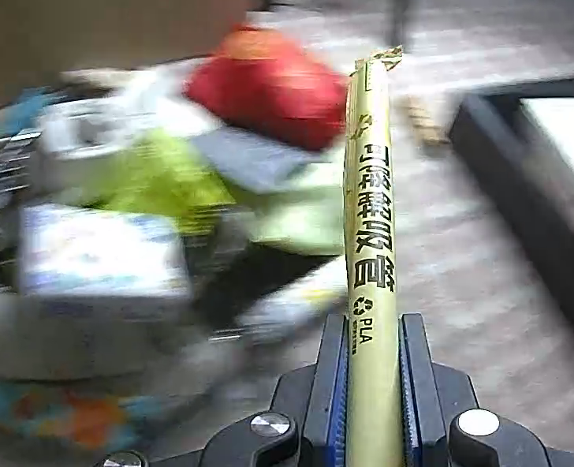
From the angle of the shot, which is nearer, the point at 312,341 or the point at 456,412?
the point at 456,412

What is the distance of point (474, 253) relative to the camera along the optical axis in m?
0.313

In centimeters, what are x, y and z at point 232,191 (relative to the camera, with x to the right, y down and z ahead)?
(-3.1, -2.3, 27.1)

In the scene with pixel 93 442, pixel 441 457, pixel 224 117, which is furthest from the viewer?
pixel 224 117

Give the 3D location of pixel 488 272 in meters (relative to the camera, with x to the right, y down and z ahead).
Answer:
(0.135, 0.028, 0.306)

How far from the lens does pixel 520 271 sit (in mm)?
308

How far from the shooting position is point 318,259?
0.956 ft

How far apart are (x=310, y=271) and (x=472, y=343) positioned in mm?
109

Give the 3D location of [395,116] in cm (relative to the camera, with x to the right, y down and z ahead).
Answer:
(8.7, -9.6, 38.0)

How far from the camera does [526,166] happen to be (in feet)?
0.978

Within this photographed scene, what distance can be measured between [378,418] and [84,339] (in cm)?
18.0

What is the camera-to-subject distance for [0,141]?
1.028 ft

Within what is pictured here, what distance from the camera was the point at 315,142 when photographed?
1.036ft

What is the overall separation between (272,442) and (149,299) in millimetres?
164

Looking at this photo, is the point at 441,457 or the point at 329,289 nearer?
the point at 441,457

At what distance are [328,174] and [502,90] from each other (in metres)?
0.167

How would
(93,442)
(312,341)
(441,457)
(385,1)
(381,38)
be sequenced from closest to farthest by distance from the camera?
(441,457) → (93,442) → (312,341) → (381,38) → (385,1)

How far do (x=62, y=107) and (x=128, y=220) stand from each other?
8.5cm

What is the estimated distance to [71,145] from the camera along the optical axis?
24.7 centimetres

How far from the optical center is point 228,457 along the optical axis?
69 mm

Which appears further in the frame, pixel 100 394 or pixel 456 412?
pixel 100 394

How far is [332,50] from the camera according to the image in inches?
16.55

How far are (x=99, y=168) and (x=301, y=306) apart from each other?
0.135m
